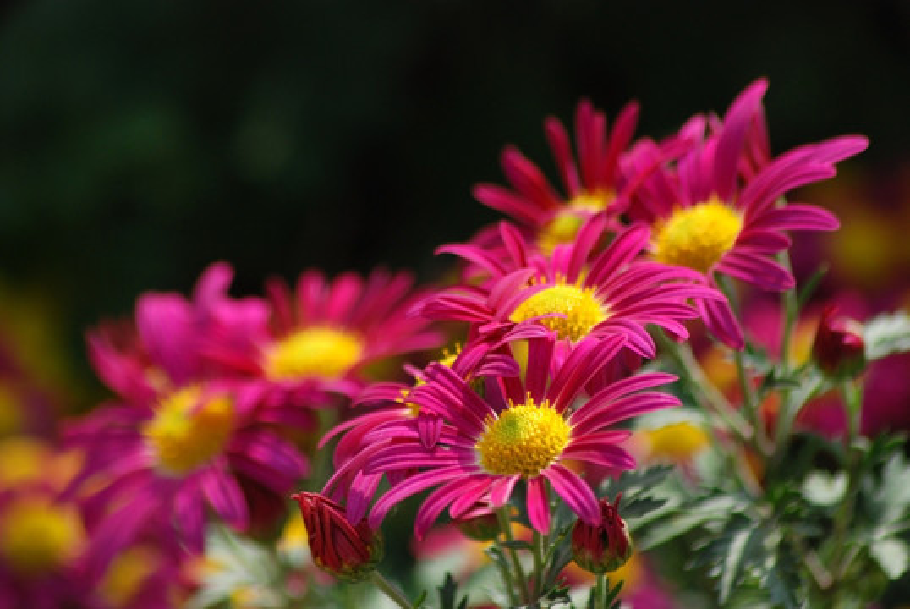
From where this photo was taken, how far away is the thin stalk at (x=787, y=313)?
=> approximately 28.9cm
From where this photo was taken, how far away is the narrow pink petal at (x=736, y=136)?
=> approximately 28.8cm
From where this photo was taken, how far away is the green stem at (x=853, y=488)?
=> approximately 28.3cm
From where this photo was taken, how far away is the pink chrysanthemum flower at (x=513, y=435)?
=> approximately 26.0cm
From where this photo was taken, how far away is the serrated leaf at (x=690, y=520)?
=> approximately 27.8cm
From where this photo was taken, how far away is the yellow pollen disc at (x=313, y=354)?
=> approximately 34.1cm
